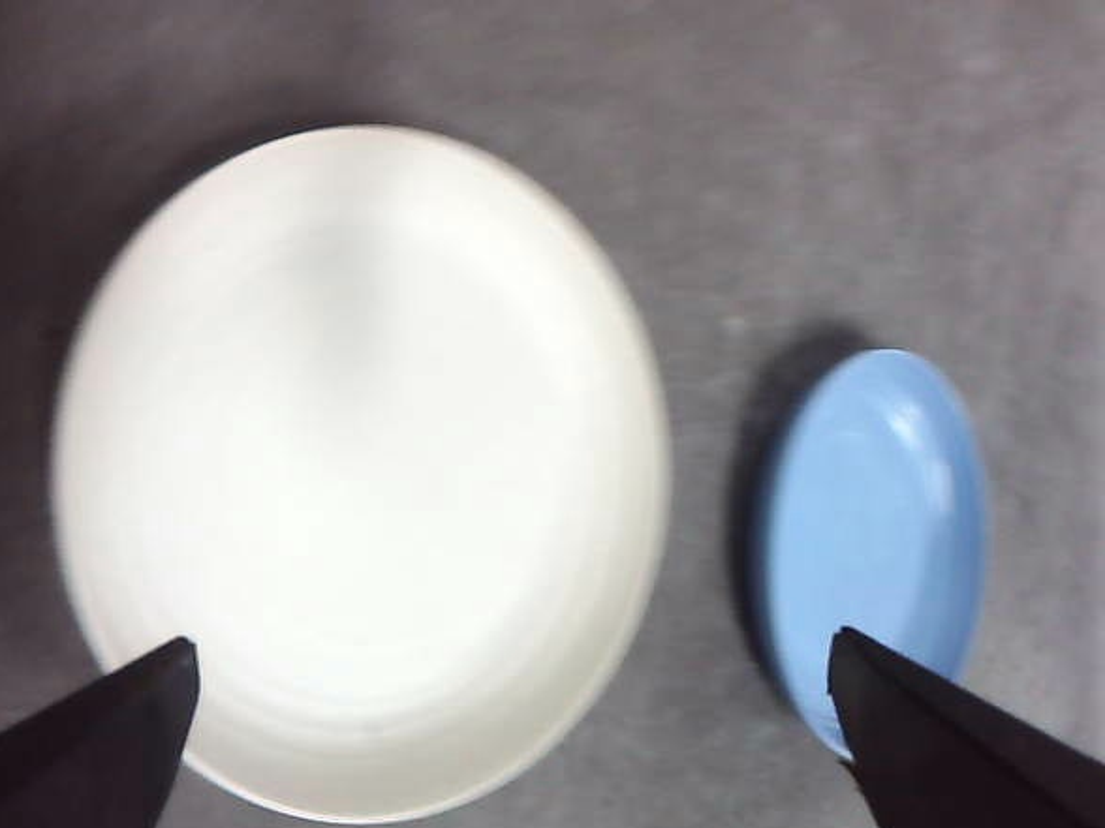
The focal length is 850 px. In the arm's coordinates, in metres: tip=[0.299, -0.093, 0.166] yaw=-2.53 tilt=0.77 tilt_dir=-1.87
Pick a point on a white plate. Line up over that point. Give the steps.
White plate: at (359, 459)
Where the gripper would land: (203, 594)
Offset right in the picture ≈ 0.047 m
Offset up in the picture ≈ 0.039 m
Picture right, in the arm's axes = (cos(yaw), sin(yaw)) = (cos(-2.53), sin(-2.53)) = (-0.819, -0.574)
Picture up, in the arm's axes = (-sin(yaw), cos(yaw)) = (0.574, -0.819)
Move = offset right × picture right + offset up × picture up = 0.047 × (-0.819, -0.574) + 0.039 × (0.574, -0.819) = (-0.016, -0.059) m
New position = tip + move = (0.299, -0.093) + (-0.016, -0.059) = (0.283, -0.152) m
Distance to move = √((-0.016)² + (-0.059)²) = 0.061 m
Lined up already (within 0.02 m)? 0.061 ≥ 0.02, so no
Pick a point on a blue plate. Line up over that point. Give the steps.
Blue plate: at (872, 543)
Where the gripper would land: (203, 594)
Offset right in the picture ≈ 0.337 m
Offset up in the picture ≈ 0.007 m
Picture right, in the arm's axes = (cos(yaw), sin(yaw)) = (cos(-2.53), sin(-2.53)) = (-0.819, -0.574)
Picture up, in the arm's axes = (-sin(yaw), cos(yaw)) = (0.574, -0.819)
Move = offset right × picture right + offset up × picture up = 0.337 × (-0.819, -0.574) + 0.007 × (0.574, -0.819) = (-0.272, -0.199) m
New position = tip + move = (0.299, -0.093) + (-0.272, -0.199) = (0.027, -0.292) m
Distance to move = √((-0.272)² + (-0.199)²) = 0.337 m
Lined up already (within 0.02 m)? 0.337 ≥ 0.02, so no
